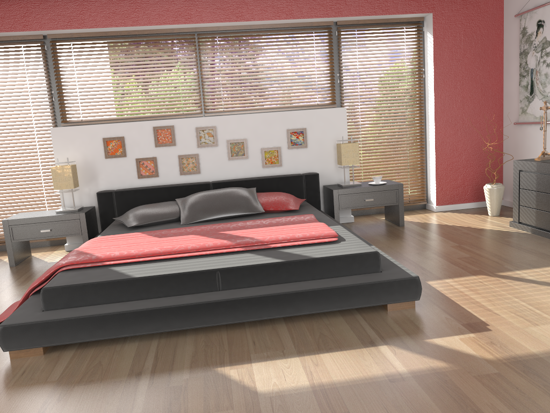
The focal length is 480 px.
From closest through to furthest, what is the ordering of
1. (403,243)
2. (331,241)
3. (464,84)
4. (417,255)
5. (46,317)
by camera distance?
(46,317) → (331,241) → (417,255) → (403,243) → (464,84)

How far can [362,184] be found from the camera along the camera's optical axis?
475 cm

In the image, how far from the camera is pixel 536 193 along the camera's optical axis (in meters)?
3.98

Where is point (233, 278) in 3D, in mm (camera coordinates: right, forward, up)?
(-228, 2609, -393)

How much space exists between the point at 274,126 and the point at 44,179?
94.4 inches

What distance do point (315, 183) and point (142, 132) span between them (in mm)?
1770

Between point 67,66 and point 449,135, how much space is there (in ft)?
13.2

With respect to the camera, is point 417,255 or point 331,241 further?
point 417,255

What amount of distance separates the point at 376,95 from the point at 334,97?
1.64 ft

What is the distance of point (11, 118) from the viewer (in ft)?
15.4

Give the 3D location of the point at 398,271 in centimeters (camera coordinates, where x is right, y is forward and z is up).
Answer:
(70, 270, -37)

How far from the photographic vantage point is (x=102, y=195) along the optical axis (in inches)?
177

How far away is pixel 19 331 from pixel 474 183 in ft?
15.3

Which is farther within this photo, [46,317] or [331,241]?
[331,241]

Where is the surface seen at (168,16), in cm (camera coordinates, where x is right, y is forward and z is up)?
(-103, 461, 183)

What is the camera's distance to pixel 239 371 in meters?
2.10

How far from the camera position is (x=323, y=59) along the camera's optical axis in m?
5.05

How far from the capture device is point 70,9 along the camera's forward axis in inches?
176

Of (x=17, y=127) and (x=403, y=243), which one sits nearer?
(x=403, y=243)

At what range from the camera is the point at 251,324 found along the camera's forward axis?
259cm

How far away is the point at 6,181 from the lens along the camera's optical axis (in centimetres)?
480

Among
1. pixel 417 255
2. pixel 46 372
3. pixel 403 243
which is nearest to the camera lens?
pixel 46 372

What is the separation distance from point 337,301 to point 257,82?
314cm
